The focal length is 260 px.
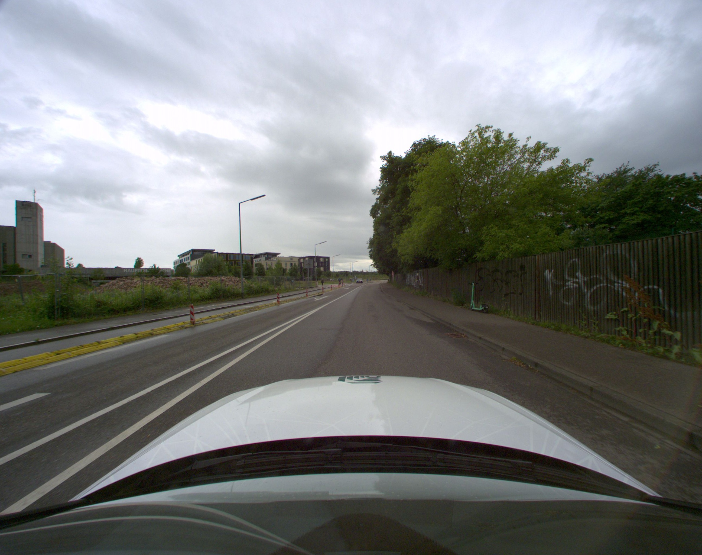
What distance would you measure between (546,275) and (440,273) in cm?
963

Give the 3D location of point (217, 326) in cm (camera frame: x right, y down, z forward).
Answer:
(-497, 178, 941)

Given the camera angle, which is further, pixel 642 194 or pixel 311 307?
pixel 642 194

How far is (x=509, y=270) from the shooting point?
9.46m

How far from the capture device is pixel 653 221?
128 feet

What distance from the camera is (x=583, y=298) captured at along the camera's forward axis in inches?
252

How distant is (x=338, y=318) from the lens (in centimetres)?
1057

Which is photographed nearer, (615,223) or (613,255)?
(613,255)

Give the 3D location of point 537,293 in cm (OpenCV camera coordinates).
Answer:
(554, 54, 800)

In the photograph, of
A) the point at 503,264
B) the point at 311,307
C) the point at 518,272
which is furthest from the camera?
the point at 311,307

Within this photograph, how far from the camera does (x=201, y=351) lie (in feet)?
18.9

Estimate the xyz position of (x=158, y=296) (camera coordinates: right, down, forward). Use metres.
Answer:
(-11.18, 1.16, 14.89)

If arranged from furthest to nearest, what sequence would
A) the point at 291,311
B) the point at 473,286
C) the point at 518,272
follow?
the point at 291,311 > the point at 473,286 > the point at 518,272

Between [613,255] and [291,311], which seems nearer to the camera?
[613,255]

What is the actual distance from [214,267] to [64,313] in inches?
2331

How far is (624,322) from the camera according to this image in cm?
541

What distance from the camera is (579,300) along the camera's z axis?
6.47 meters

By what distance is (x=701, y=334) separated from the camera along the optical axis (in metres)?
4.19

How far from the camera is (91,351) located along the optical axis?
6.11m

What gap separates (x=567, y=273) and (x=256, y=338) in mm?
8372

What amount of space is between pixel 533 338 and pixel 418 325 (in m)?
3.46

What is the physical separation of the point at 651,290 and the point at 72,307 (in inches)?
726

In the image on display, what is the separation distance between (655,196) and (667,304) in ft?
185
